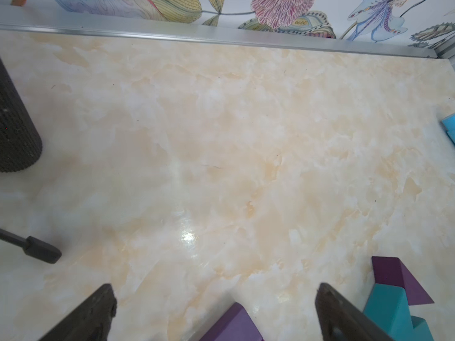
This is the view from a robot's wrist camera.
the dark purple triangular block at (x=390, y=271) offset from fingertips along pointing direction (cm): 9.0
TCP approach distance the teal block at (x=386, y=310) (cm): 6.2
Camera frame vertical offset sign from the gripper axis for the teal block at (x=386, y=310): down
the dark purple triangular block at (x=390, y=271) left/right of gripper: right
